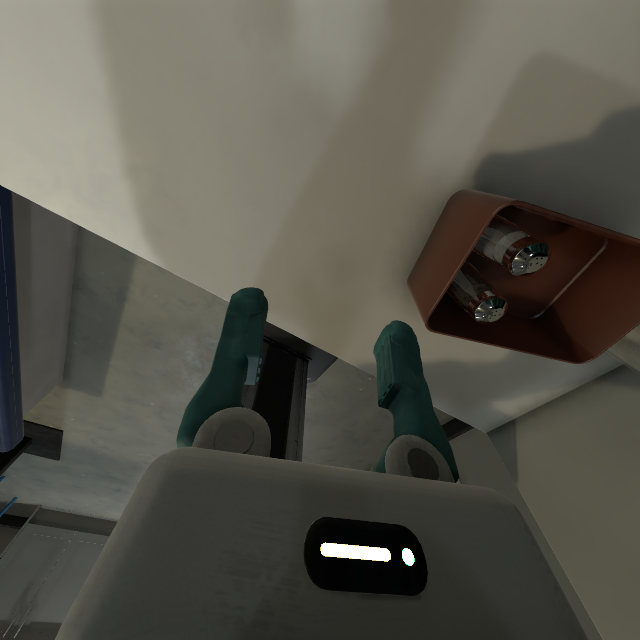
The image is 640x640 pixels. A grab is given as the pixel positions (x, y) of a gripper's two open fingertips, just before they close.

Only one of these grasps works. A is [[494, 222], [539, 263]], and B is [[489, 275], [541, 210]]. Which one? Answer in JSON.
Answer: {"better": "A", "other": "blocked"}

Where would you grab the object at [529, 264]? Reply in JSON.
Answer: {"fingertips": [[476, 256], [552, 234]]}

